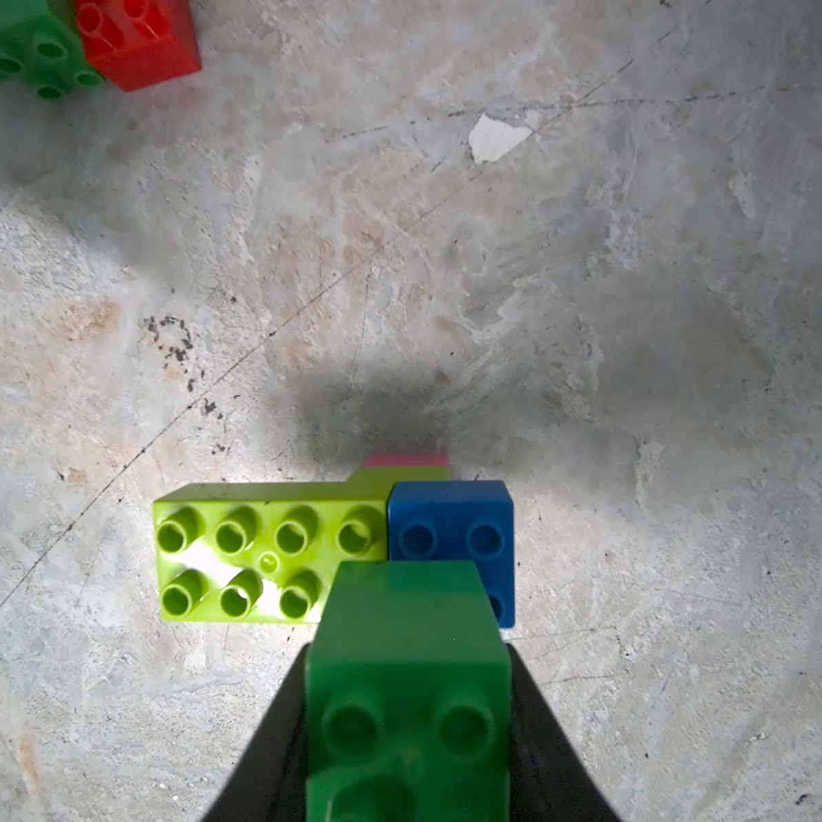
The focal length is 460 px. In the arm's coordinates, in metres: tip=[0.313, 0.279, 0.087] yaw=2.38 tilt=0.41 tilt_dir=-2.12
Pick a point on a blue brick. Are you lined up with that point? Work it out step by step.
Blue brick: at (451, 542)
Where the gripper would land: (400, 670)
Error right in the image ≈ 0.010 m
Error up in the image ≈ 0.017 m
Image right, in the arm's axes = (cos(yaw), sin(yaw)) = (cos(2.38), sin(2.38)) = (-0.724, 0.690)
Image up, in the arm's axes = (-sin(yaw), cos(yaw)) = (-0.690, -0.724)
Move = error right · image right + error up · image up = 0.010 · (-0.724, 0.690) + 0.017 · (-0.690, -0.724) = (-0.019, -0.005) m
New position = tip + move = (0.313, 0.279) + (-0.019, -0.005) = (0.294, 0.274) m
Distance to move = √((-0.019)² + (-0.005)²) = 0.01965 m
Lined up (within 0.02 m)? 0.01965 < 0.02, so yes
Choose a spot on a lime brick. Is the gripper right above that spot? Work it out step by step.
Lime brick: at (270, 555)
Where the gripper would land: (400, 670)
Error right in the image ≈ -0.039 m
Error up in the image ≈ 0.010 m
Image right, in the arm's axes = (cos(yaw), sin(yaw)) = (cos(2.38), sin(2.38)) = (-0.724, 0.690)
Image up, in the arm's axes = (-sin(yaw), cos(yaw)) = (-0.690, -0.724)
Move = error right · image right + error up · image up = -0.039 · (-0.724, 0.690) + 0.010 · (-0.690, -0.724) = (0.021, -0.034) m
New position = tip + move = (0.313, 0.279) + (0.021, -0.034) = (0.334, 0.245) m
Distance to move = √(0.021² + (-0.034)²) = 0.040 m
Lined up (within 0.02 m)? 0.040 ≥ 0.02, so no
